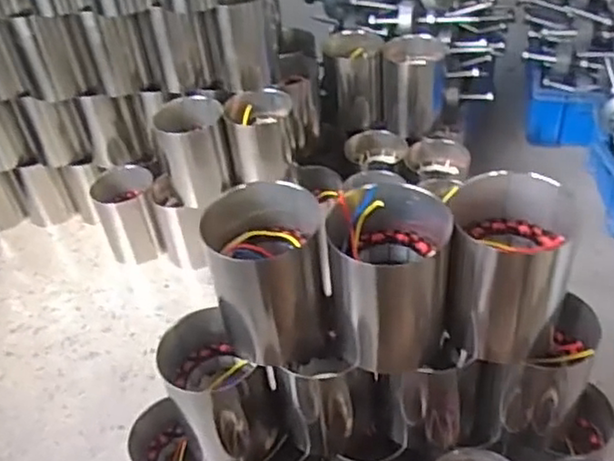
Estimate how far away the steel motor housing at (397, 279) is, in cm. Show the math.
Opposite edges: (389, 182), (389, 375)
Actual size ≈ 20.3 cm
Apparent size = 375 - 182 = 193 px
Focal length ≈ 660 px
Depth = focal length × actual size / apparent size = 660 × 20.3 / 193 = 69.4 cm
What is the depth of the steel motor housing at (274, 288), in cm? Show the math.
Opposite edges: (256, 181), (273, 366)
Actual size ≈ 20.3 cm
Apparent size = √((273 - 256)² + (366 - 181)²) = 186 px
Depth = focal length × actual size / apparent size = 660 × 20.3 / 186 = 72.0 cm
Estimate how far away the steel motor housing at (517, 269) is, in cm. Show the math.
Opposite edges: (509, 171), (509, 364)
Actual size ≈ 20.4 cm
Apparent size = 364 - 171 = 193 px
Depth = focal length × actual size / apparent size = 660 × 20.4 / 193 = 69.8 cm
